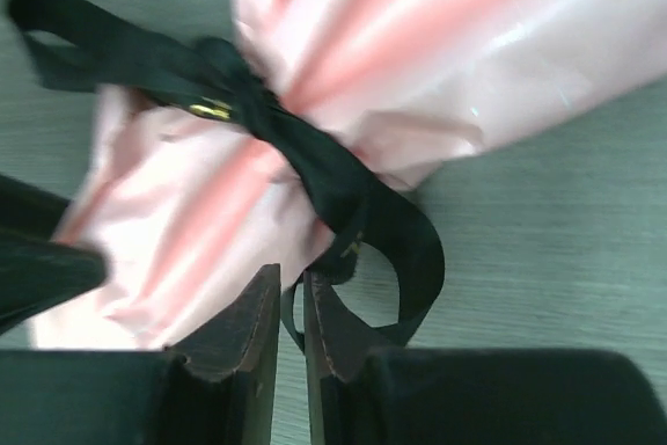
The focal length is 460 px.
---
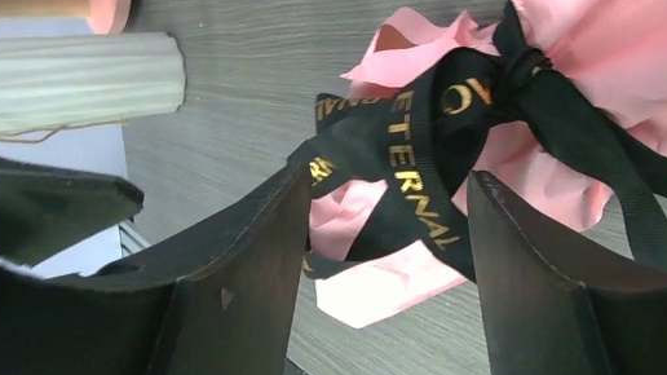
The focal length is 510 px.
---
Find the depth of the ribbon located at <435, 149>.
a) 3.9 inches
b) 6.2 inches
b) 6.2 inches
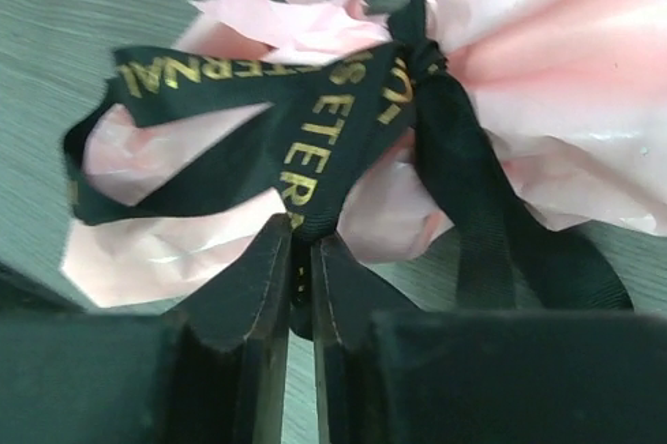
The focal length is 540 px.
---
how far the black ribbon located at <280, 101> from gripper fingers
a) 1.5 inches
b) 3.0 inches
a) 1.5 inches
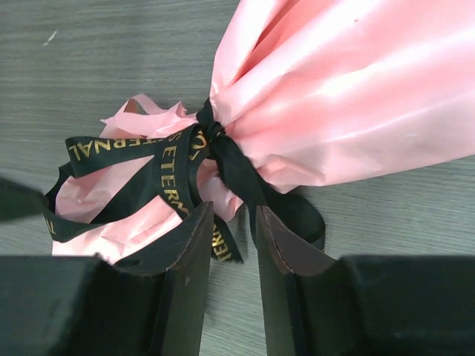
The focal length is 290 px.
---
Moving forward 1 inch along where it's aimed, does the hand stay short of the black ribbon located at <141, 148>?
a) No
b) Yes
b) Yes
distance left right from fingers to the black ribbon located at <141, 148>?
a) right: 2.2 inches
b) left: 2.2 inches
b) left: 2.2 inches
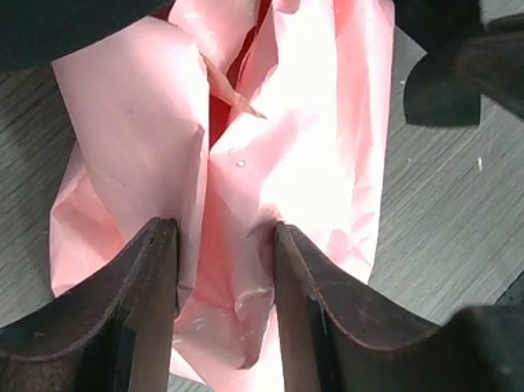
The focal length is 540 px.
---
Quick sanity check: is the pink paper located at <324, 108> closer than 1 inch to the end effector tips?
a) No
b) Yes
a) No
